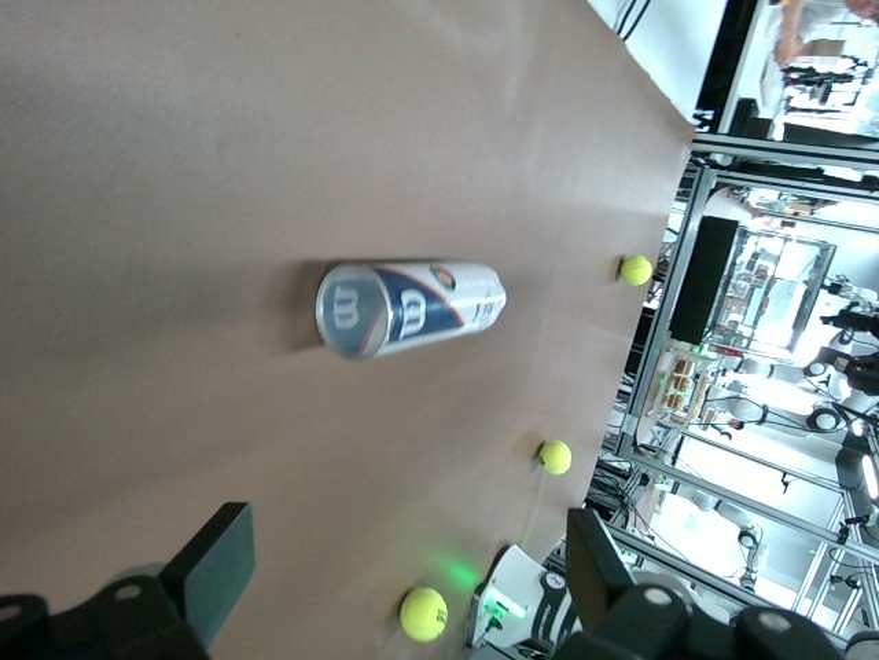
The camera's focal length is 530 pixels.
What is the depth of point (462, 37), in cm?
48.6
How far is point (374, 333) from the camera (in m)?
0.44
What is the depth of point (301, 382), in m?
0.45
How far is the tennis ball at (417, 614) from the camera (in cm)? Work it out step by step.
Real size ~ 6.8 cm
Opposite edges: (400, 614), (447, 614)
Size in pixels = 447 - 400 = 47 px
Distance = focal length * real size / size in pixels = 530 * 6.8 / 47 = 76.7 cm
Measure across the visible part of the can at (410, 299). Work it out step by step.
Real size ~ 7.6 cm
Opposite edges: (409, 263), (412, 347)
Size in pixels = sqrt((412 - 409)**2 + (347 - 263)**2) = 84 px
